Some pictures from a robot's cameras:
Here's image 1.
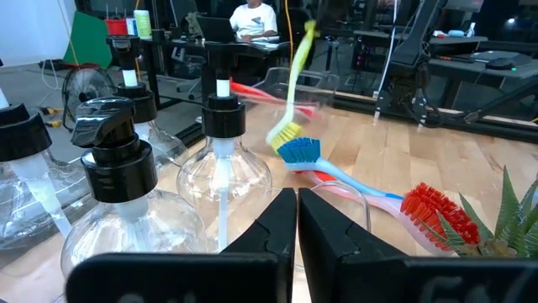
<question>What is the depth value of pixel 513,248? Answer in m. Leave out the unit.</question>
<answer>0.184</answer>
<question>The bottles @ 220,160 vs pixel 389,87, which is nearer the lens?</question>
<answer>bottles @ 220,160</answer>
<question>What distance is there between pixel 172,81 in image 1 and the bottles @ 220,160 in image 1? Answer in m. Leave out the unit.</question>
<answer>3.678</answer>
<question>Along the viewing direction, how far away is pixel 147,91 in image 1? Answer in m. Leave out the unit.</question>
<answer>0.209</answer>
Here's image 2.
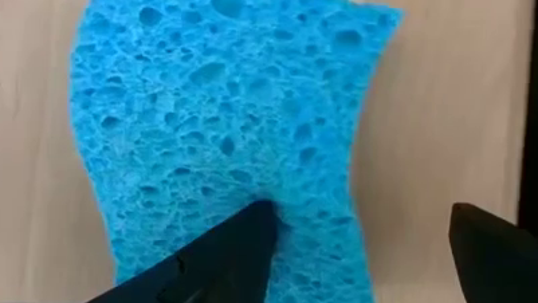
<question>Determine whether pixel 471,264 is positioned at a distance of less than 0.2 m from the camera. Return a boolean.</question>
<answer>true</answer>
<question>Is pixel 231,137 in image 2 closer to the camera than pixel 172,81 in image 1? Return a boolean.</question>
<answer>true</answer>
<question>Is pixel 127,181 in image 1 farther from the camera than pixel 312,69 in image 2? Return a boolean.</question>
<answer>true</answer>
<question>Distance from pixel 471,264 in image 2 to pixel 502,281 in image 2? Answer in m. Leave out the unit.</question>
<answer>0.010</answer>
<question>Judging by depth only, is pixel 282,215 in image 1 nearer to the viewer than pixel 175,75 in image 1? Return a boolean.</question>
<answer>true</answer>
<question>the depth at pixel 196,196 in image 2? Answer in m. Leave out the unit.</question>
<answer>0.096</answer>
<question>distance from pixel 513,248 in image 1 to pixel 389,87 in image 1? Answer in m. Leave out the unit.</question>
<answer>0.587</answer>
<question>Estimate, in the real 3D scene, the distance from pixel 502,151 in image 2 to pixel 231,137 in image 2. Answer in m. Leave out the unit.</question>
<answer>0.071</answer>
